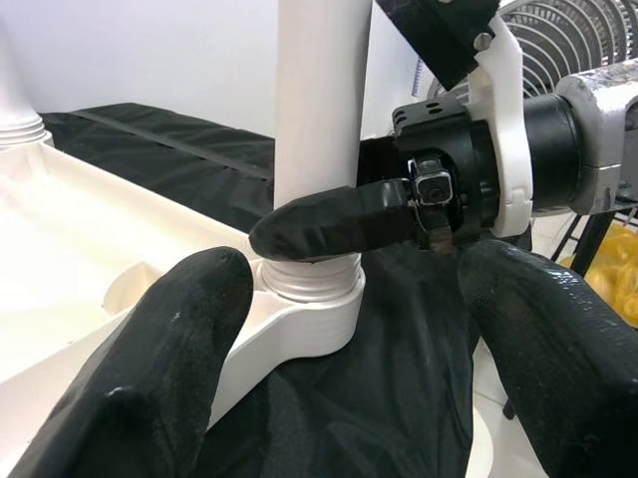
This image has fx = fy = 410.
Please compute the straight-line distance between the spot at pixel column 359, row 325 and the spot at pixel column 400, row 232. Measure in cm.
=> 9.1 cm
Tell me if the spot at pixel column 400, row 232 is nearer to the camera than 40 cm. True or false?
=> true
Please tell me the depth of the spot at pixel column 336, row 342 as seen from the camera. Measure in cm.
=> 20.2 cm
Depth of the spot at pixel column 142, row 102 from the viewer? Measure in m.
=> 0.540 m
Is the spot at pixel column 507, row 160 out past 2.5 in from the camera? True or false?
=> true
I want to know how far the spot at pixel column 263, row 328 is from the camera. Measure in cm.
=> 17.2 cm
